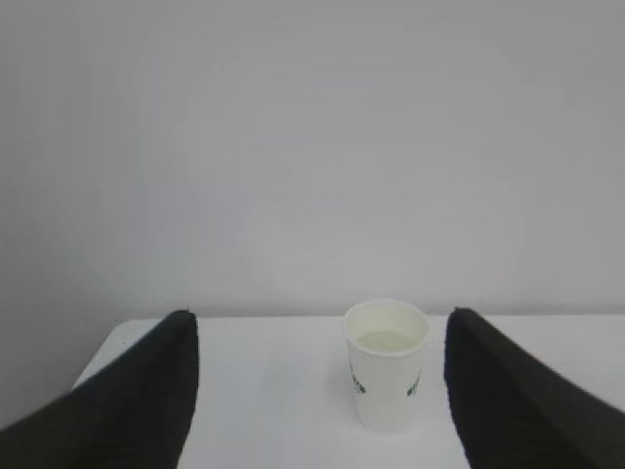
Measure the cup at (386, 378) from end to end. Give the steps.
True size ≈ 13.1 cm
Edge pixels: (386, 299), (386, 432)
Size in pixels = 432 - 299 = 133 px
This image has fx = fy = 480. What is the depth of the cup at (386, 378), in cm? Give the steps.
Depth = focal length × true size / size in pixels = 480 × 13.1 / 133 = 47.3 cm
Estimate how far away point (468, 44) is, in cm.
53.2
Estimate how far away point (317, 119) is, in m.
0.575
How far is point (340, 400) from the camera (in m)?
0.531
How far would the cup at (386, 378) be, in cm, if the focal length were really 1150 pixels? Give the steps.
Depth = focal length × true size / size in pixels = 1150 × 13.1 / 133 = 113.3 cm
